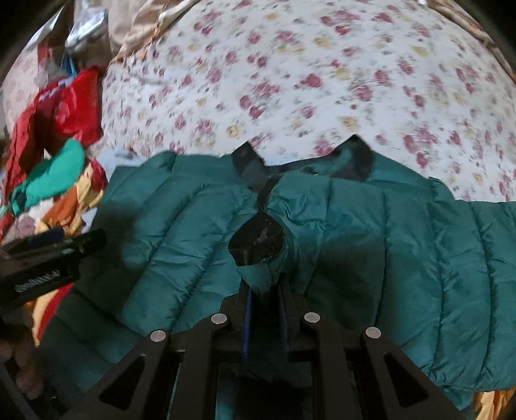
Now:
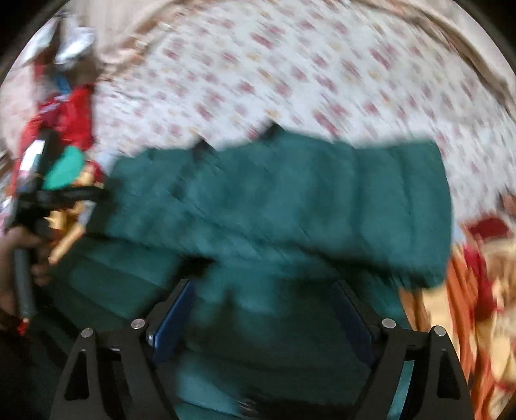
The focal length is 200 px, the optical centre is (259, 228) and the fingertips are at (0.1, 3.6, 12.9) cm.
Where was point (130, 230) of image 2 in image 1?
[143, 320]
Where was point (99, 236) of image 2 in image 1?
[104, 313]
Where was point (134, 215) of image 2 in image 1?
[148, 289]
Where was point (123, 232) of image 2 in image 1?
[132, 319]
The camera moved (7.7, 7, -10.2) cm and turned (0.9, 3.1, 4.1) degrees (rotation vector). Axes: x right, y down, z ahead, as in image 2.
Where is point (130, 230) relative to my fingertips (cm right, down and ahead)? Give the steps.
In image 1: (143, 320)
Lens distortion: too large to triangulate
Estimated depth: about 21.1 cm
Right of the camera: about -16.1 cm
Down from the camera: about 0.2 cm
From the fingertips = (right, down, depth) - fingertips = (-16.1, 0.2, 21.1) - (0.1, 3.6, 12.9) = (-16.2, -3.4, 8.2) cm
Between the fingers? no
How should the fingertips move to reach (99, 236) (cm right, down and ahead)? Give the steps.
In image 1: (104, 313)
Lens distortion: too large to triangulate
Estimated depth: about 21.3 cm
Right of the camera: about -22.5 cm
Down from the camera: about 1.1 cm
From the fingertips = (right, down, depth) - fingertips = (-22.5, 1.1, 21.3) - (0.1, 3.6, 12.9) = (-22.6, -2.5, 8.4) cm
Between the fingers? no
